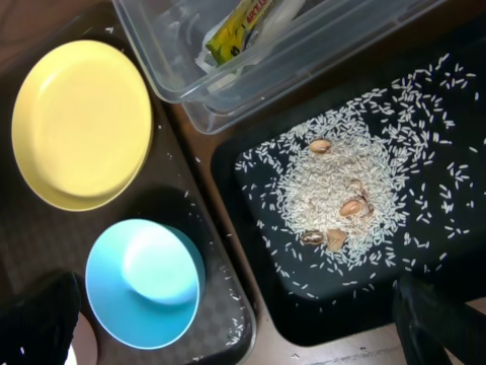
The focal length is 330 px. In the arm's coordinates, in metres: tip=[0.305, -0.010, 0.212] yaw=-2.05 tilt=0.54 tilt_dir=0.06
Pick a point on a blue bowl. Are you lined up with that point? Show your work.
Blue bowl: at (146, 273)
Going straight down, the gripper lands at: (302, 225)
Error right in the image ≈ -0.162 m
Error up in the image ≈ -0.057 m
Image right, in the arm's axes = (cos(yaw), sin(yaw)) = (cos(-2.05), sin(-2.05)) = (-0.461, -0.887)
Image up, in the arm's axes = (-sin(yaw), cos(yaw)) = (0.887, -0.461)
Move = error right × image right + error up × image up = -0.162 × (-0.461, -0.887) + (-0.057) × (0.887, -0.461) = (0.024, 0.170) m
Target = tip + move = (0.305, -0.010) + (0.024, 0.170) = (0.329, 0.160) m
Distance to move = √(0.024² + 0.170²) = 0.172 m
Lined up (within 0.02 m)? 0.172 ≥ 0.02, so no
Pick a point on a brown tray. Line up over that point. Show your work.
Brown tray: at (35, 237)
Going straight down, the gripper lands at: (302, 225)
Error right in the image ≈ -0.315 m
Error up in the image ≈ -0.027 m
Image right, in the arm's axes = (cos(yaw), sin(yaw)) = (cos(-2.05), sin(-2.05)) = (-0.461, -0.887)
Image up, in the arm's axes = (-sin(yaw), cos(yaw)) = (0.887, -0.461)
Move = error right × image right + error up × image up = -0.315 × (-0.461, -0.887) + (-0.027) × (0.887, -0.461) = (0.121, 0.292) m
Target = tip + move = (0.305, -0.010) + (0.121, 0.292) = (0.426, 0.282) m
Distance to move = √(0.121² + 0.292²) = 0.316 m
Lined up already (within 0.02 m)? 0.316 ≥ 0.02, so no
